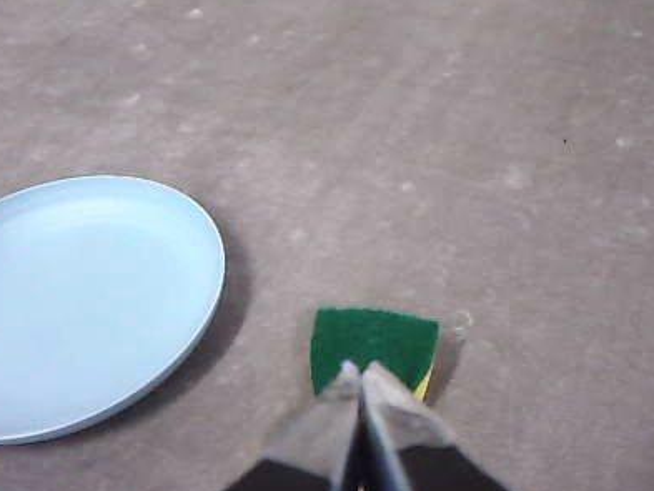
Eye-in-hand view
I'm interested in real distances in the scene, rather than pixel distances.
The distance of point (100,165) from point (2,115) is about 120 mm.
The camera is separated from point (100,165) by 572 mm.
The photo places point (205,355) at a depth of 438 mm.
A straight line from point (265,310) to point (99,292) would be 105 mm long.
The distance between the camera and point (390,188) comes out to 523 mm.
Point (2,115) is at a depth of 629 mm.
